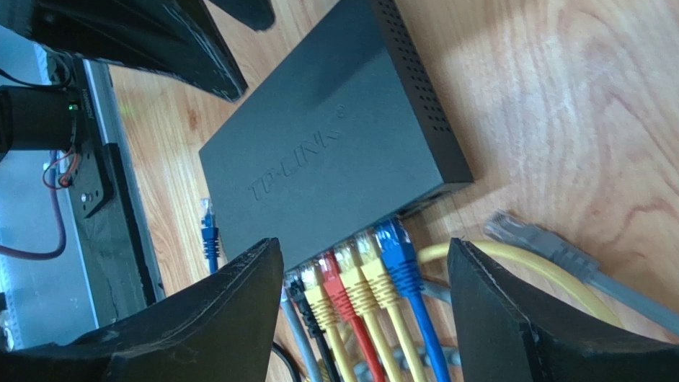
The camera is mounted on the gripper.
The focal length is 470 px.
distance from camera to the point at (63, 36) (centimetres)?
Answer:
about 17.6 centimetres
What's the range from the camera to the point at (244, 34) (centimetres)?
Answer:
about 30.5 centimetres
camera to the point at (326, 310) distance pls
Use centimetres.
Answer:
about 23.9 centimetres
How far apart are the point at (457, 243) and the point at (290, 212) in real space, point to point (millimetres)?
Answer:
about 125 millimetres
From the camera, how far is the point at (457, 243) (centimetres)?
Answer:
about 13.4 centimetres
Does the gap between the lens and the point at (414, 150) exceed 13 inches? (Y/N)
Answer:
N
